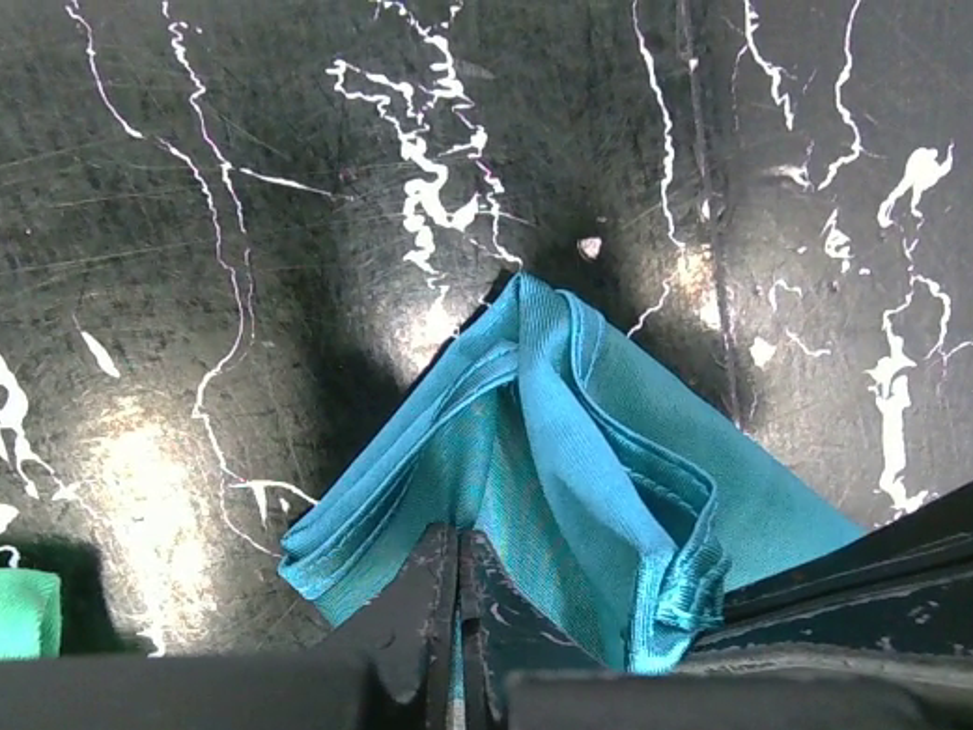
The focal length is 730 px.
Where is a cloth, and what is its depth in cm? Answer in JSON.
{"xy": [626, 505], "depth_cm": 12.2}
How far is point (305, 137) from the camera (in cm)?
14.0
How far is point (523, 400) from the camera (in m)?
0.14
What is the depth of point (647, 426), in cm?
14.6
